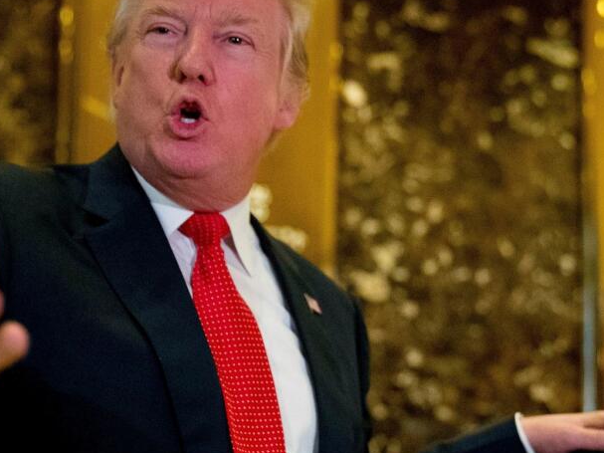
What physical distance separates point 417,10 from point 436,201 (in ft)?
2.51

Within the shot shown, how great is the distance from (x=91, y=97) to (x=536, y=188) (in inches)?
69.0

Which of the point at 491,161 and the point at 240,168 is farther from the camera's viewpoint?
the point at 491,161

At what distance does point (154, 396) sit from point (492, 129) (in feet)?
10.4

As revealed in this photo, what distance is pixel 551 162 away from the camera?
14.4 feet

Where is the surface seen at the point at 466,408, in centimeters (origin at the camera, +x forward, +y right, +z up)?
(420, 63, -70)

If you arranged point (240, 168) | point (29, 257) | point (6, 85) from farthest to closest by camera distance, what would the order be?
point (6, 85) > point (240, 168) > point (29, 257)

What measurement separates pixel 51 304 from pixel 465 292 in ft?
9.84

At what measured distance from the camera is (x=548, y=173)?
4379 mm

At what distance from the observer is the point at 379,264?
4.16 metres

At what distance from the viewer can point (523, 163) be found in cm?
436

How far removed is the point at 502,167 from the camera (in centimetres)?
434

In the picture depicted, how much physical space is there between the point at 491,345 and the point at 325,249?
0.80m

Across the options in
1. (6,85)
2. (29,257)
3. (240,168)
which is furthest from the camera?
(6,85)

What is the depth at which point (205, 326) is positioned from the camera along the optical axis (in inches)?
59.3

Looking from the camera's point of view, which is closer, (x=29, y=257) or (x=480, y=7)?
(x=29, y=257)

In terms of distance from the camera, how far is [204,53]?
1.65 m

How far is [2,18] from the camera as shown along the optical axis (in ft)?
12.7

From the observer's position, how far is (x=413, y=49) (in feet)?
14.2

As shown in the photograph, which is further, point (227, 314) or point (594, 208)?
point (594, 208)

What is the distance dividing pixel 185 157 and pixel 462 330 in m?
2.79

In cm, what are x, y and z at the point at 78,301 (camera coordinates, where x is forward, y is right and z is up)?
(141, -28, -9)

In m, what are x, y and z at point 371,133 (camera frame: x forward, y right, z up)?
(4.22, 0.27, 0.35)
